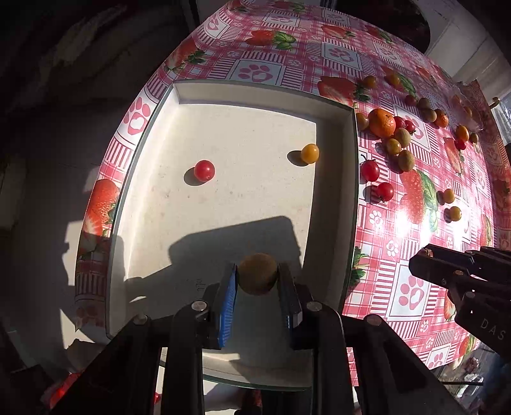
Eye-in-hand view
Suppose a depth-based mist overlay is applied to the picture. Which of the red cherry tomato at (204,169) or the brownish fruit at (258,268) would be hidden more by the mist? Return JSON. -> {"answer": "the red cherry tomato"}
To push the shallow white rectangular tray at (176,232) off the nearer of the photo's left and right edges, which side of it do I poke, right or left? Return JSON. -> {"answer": "right"}
